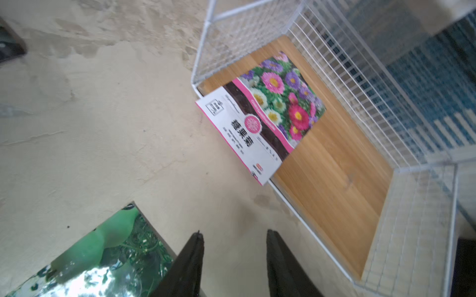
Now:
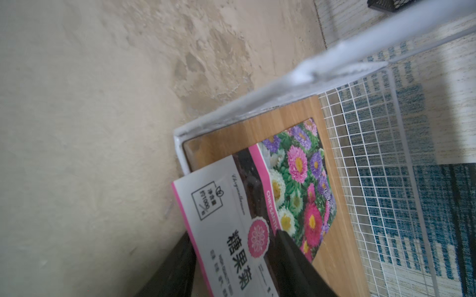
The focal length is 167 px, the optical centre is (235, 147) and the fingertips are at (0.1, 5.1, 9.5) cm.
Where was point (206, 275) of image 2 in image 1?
[224, 137]
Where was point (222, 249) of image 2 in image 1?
[229, 127]
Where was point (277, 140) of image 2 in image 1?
[251, 72]
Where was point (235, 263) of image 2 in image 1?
[239, 134]
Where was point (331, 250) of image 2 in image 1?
[327, 134]
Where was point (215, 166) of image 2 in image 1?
[214, 92]
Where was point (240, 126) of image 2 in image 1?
[224, 71]
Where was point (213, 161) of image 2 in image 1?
[212, 90]
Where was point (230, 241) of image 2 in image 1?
[233, 124]
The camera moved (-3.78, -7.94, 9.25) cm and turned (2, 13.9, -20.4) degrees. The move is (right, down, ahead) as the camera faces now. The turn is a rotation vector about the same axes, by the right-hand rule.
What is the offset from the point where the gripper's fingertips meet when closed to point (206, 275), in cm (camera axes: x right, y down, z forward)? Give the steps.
Match in image 1: (224, 137)
Lens distortion: small
Without the rotation = (224, 137) rotated by (-2, -13.9, 20.4) degrees = (186, 132)
Shift in y = 132 − 275 = -143 px
Pixels from centre = 132 − 147 = -15 px
Depth = (focal length × move down − pixels from centre × move ahead) / shift = (167 × (-7.94) − (-15) × 9.25) / (-143) = (-1325.98 − (-138.75)) / (-143) = -1187.23 / (-143) = 8.3 cm
Right of the camera ≈ -1.4 cm
Down from the camera ≈ 6.0 cm
Offset = (right, down, depth) − fingertips = (-1.4, 6.0, 8.3) − (0.1, 5.1, 9.5) = (-1.5, 0.9, -1.2) cm
Would the fingertips close on that exact spot? yes
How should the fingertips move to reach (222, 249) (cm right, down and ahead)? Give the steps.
Match in image 1: (229, 127)
Lens distortion: small, but non-square pixels can throw off triangulation
Depth by eye ≈ 9.6 cm
Right of the camera ≈ -0.7 cm
Down from the camera ≈ 5.5 cm
Offset = (right, down, depth) − fingertips = (-0.7, 5.5, 9.6) − (0.1, 5.1, 9.5) = (-0.8, 0.4, 0.1) cm
Would the fingertips close on that exact spot? yes
